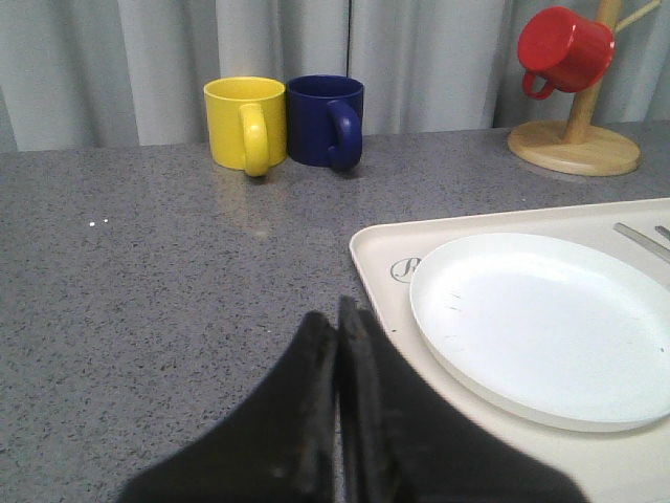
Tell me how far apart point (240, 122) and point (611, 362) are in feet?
1.300

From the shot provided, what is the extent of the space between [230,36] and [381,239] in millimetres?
304

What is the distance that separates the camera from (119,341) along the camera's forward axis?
1.119ft

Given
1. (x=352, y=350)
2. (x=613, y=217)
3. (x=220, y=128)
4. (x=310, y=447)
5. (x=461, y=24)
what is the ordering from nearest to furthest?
(x=310, y=447)
(x=352, y=350)
(x=613, y=217)
(x=220, y=128)
(x=461, y=24)

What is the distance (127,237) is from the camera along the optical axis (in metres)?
0.451

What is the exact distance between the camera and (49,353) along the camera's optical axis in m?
0.331

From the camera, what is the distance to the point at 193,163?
58.3 cm

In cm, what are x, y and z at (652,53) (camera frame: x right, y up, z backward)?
(42.1, 23.1, -68.7)

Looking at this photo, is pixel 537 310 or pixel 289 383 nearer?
pixel 289 383

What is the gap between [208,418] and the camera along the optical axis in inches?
11.45

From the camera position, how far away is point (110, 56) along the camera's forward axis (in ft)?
1.947

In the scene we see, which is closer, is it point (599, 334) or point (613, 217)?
point (599, 334)

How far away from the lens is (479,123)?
0.688m

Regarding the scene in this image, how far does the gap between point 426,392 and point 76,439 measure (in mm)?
265

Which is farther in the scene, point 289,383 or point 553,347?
point 553,347

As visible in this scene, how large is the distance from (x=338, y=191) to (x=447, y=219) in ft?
0.410

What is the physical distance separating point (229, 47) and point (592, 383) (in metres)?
0.489

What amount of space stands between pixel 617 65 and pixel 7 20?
2.410ft

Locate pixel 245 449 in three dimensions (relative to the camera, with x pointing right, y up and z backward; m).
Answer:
(-0.011, -0.028, -0.065)

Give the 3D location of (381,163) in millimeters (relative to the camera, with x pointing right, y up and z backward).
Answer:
(53, 75, -597)

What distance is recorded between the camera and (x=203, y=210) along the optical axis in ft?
1.624

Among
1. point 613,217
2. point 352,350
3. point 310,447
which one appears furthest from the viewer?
point 613,217

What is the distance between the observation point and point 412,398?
7.9 cm
